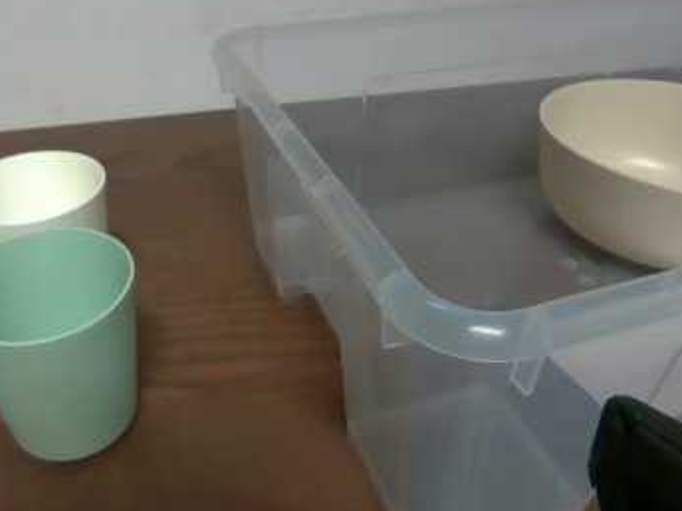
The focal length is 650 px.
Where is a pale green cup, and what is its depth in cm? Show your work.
Pixel: (40, 298)
Endpoints: (13, 240), (119, 435)
Size in pixels = √((119 - 13)² + (435 - 240)²) = 222 px
True size ≈ 10.2 cm
Distance = focal length × true size / size in pixels = 650 × 10.2 / 222 = 29.9 cm
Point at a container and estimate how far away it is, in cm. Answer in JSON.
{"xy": [498, 325], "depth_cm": 16.3}
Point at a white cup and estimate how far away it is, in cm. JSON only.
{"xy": [36, 193], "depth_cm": 36.5}
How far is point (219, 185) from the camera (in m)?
0.501
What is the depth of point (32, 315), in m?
0.309
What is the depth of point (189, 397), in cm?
32.1
